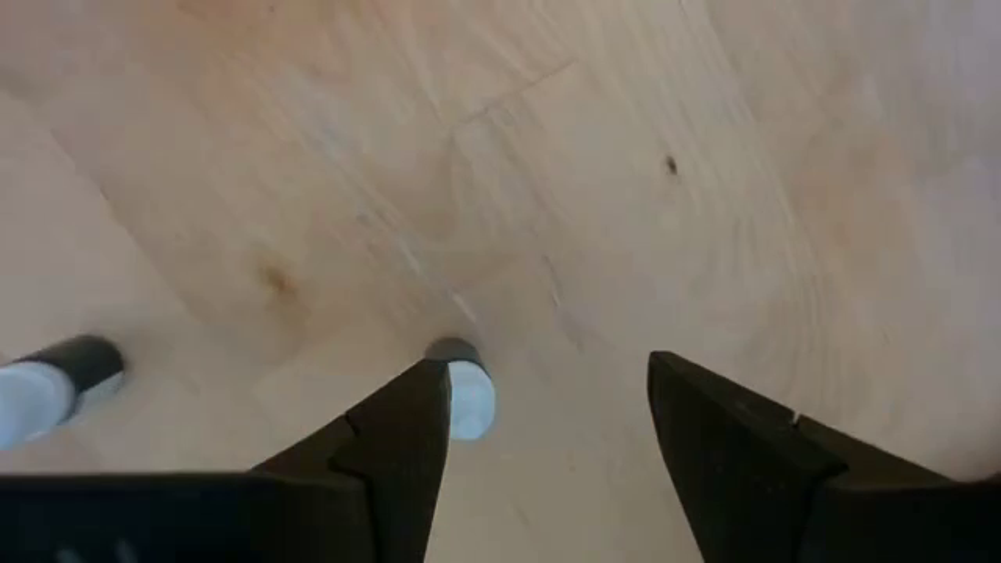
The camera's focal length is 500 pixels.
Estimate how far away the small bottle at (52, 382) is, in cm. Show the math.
Real size: about 1.9 cm
Opposite edges: (40, 350), (68, 420)
Size in pixels = sqrt((68 - 40)^2 + (420 - 350)^2) = 75 px
Distance from the camera = focal length * real size / size in pixels = 500 * 1.9 / 75 = 12.7 cm
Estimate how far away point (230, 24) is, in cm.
14.2
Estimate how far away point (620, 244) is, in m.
0.177
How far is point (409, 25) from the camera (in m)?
0.151
